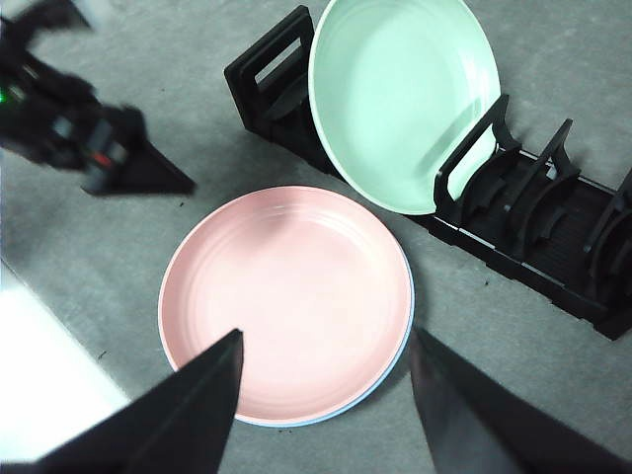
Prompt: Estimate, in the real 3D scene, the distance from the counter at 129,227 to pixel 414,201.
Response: 28.0 cm

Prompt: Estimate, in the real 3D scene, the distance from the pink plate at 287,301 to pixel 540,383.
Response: 20.4 cm

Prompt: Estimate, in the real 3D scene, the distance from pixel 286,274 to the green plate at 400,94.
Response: 18.7 cm

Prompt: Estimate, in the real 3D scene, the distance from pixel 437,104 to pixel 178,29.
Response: 39.2 cm

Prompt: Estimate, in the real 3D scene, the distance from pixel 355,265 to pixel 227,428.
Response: 28.7 cm

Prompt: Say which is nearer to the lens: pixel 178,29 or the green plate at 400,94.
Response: the green plate at 400,94

